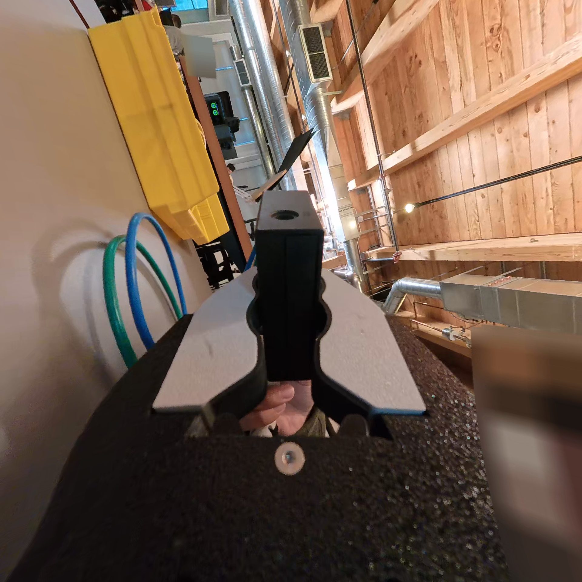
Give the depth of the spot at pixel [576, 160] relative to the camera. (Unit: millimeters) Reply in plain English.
From where the picture was taken, the spot at pixel [576, 160] is about 1802 mm away.
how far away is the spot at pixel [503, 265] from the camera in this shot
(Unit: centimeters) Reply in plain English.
From the viewpoint of this photo, the spot at pixel [503, 265] is 254.4 cm away.
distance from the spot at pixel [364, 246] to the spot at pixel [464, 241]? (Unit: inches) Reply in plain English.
The actual distance between the spot at pixel [364, 246] and the spot at pixel [464, 241] is close to 74.4 in.
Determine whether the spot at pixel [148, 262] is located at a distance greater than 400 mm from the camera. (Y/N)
N
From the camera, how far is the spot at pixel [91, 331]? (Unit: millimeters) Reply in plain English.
The range from the camera to the spot at pixel [91, 331] is 138 mm.
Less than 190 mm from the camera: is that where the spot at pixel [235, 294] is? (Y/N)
Y
